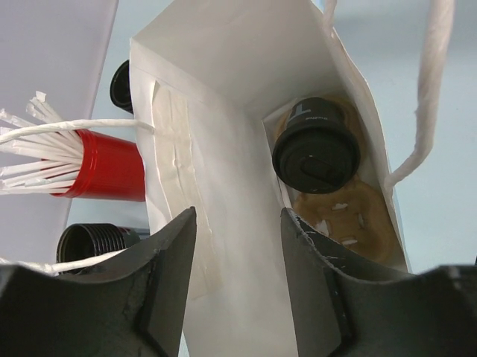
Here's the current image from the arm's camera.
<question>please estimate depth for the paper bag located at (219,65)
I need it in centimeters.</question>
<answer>25.3 centimeters</answer>
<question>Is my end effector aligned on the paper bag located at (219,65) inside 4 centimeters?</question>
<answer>yes</answer>
